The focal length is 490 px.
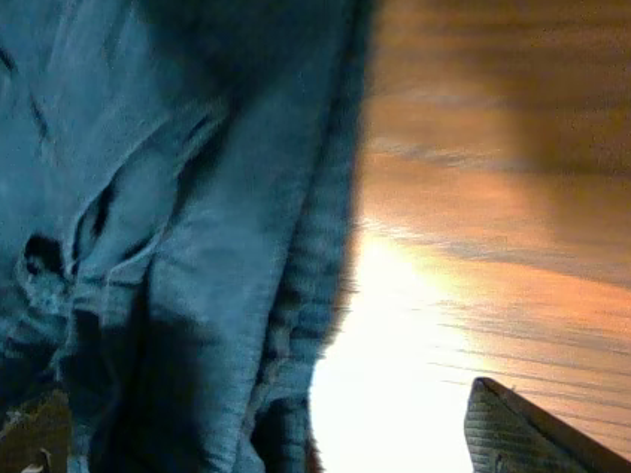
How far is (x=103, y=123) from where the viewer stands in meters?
0.16

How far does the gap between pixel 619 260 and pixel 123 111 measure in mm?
153

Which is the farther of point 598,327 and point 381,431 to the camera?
point 381,431

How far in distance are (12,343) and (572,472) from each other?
0.675 feet

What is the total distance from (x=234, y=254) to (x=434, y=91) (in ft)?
0.26

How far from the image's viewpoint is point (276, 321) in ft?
0.53

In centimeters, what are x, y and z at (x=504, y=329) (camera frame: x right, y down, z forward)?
(5.5, 2.7, 14.8)

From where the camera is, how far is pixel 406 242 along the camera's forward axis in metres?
0.15

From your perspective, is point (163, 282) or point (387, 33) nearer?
point (387, 33)

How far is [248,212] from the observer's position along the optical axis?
0.510 feet

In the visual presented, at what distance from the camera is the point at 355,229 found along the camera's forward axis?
153 millimetres

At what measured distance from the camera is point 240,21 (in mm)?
148

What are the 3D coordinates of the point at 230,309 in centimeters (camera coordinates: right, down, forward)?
(-2.9, 2.5, 16.2)

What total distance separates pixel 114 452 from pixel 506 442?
153 millimetres

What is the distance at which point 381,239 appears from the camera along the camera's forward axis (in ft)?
0.50

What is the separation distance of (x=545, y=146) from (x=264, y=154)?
3.09 inches

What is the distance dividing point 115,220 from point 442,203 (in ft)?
0.36

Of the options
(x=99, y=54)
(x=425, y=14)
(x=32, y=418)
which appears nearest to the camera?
(x=32, y=418)

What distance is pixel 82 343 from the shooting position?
17.8cm

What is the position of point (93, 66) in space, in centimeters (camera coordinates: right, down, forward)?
(-7.5, -5.8, 15.7)

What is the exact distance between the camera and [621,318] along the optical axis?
0.14 meters

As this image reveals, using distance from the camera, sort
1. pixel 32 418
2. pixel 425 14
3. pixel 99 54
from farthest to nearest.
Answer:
1. pixel 99 54
2. pixel 425 14
3. pixel 32 418
